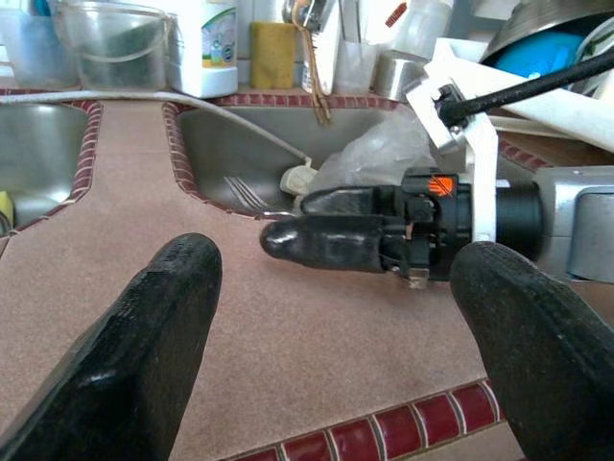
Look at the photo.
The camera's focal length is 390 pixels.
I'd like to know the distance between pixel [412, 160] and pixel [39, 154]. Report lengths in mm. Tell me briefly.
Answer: The straight-line distance between pixel [412, 160] and pixel [39, 154] is 474 millimeters.
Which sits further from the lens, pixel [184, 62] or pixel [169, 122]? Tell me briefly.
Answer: Comparing how far pixel [169, 122] and pixel [184, 62] are from the camera, the farther is pixel [184, 62].
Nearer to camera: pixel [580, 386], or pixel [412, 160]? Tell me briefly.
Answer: For pixel [580, 386] versus pixel [412, 160], closer to the camera is pixel [580, 386].
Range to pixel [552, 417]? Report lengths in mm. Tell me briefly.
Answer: Pixel [552, 417] appears at a camera distance of 65 millimeters.
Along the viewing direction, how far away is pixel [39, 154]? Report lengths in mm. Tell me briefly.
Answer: In this image, the depth of pixel [39, 154] is roughly 462 millimeters.
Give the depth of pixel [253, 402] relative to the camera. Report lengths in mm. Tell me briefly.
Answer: Measured from the camera, pixel [253, 402] is 150 millimeters away.
